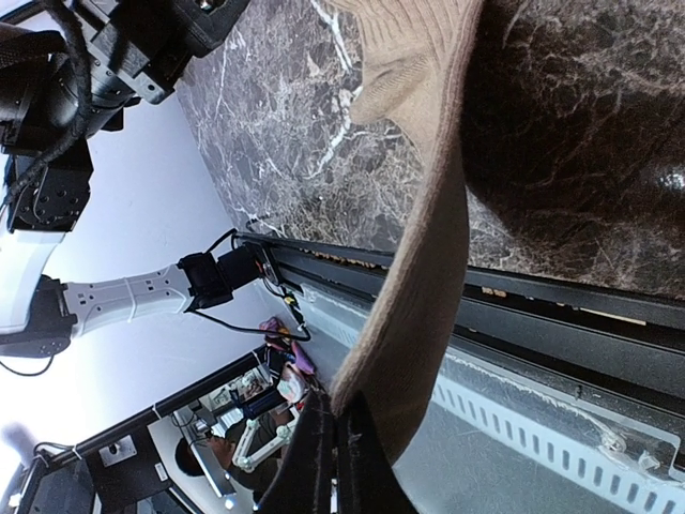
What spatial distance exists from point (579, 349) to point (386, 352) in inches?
3.89

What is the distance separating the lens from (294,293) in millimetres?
502

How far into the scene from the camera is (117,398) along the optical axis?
720 millimetres

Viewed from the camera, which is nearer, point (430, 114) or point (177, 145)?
point (430, 114)

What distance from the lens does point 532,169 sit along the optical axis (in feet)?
0.37

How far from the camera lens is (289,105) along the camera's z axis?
0.25 meters

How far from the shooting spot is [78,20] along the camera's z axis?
101 mm

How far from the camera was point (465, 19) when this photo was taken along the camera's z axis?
0.323 feet

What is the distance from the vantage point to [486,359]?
0.607 ft

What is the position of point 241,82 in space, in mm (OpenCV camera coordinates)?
(-87, -167, 317)

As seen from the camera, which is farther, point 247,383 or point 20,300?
point 247,383

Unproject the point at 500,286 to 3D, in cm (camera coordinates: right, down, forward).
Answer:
(7.5, 1.3, 15.3)

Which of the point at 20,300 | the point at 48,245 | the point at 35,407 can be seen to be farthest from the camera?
the point at 35,407

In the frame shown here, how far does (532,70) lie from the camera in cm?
9.2

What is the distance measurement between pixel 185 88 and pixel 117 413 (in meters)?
0.74

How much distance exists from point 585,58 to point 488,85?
0.04 meters

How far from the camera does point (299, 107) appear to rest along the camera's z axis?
242 millimetres

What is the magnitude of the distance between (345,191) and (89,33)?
179 mm

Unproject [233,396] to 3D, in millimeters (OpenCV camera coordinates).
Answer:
(-247, 349, 855)

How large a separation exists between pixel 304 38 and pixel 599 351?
22.1cm

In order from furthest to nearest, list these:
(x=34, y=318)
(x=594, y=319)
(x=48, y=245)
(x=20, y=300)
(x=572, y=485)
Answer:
(x=34, y=318)
(x=20, y=300)
(x=48, y=245)
(x=572, y=485)
(x=594, y=319)

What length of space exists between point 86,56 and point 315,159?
17.2cm

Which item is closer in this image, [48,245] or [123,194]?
[48,245]
